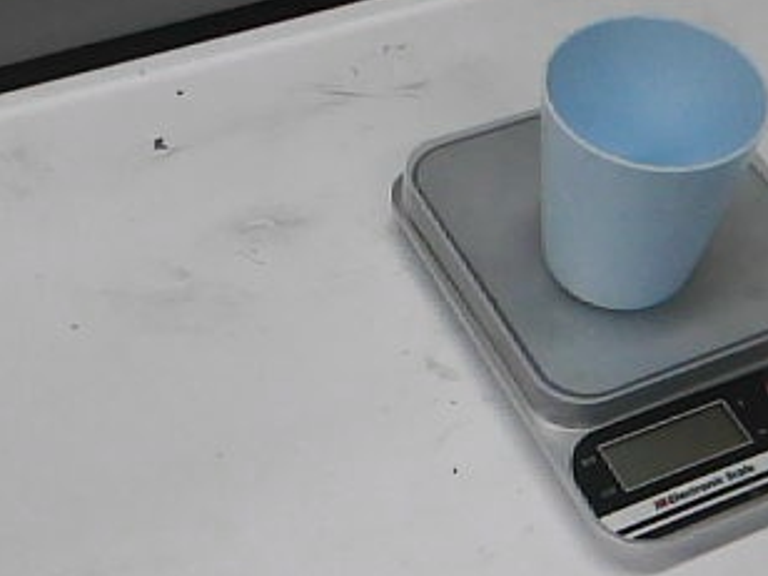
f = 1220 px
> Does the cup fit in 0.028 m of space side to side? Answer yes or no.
no
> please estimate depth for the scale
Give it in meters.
0.449 m
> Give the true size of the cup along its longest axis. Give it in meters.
0.099 m
